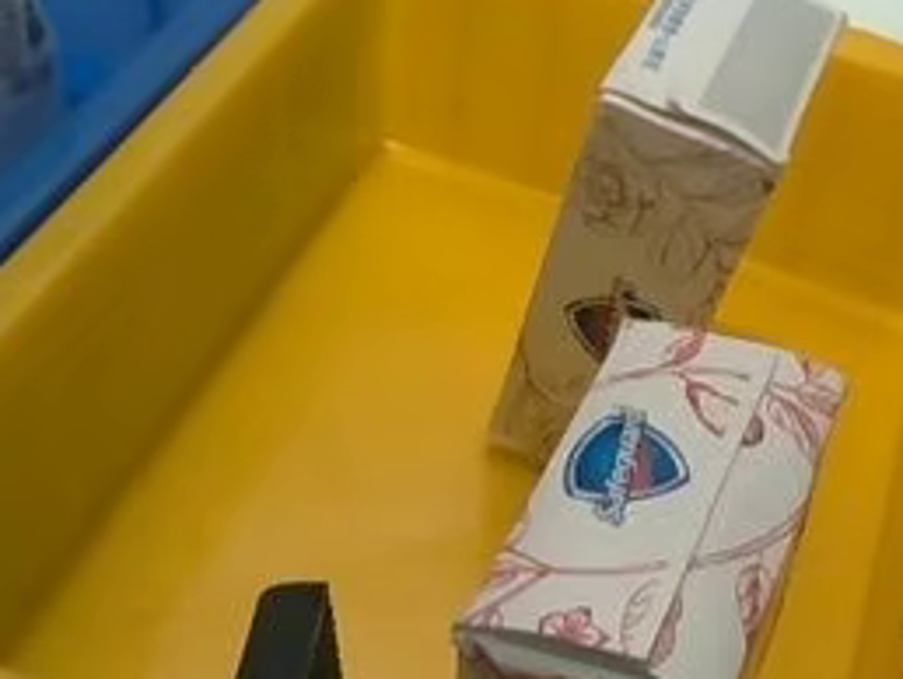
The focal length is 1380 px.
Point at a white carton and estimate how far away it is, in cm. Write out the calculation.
Location: (614, 628)
Edges: (503, 550), (760, 642)
Apparent span = √((760 - 503)² + (642 - 550)²) = 273 px
True span ≈ 3.3 cm
Distance from the camera = focal length · true span / apparent span = 1380 · 3.3 / 273 = 16.7 cm
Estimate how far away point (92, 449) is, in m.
0.269
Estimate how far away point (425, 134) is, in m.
0.371
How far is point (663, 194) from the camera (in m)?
0.246
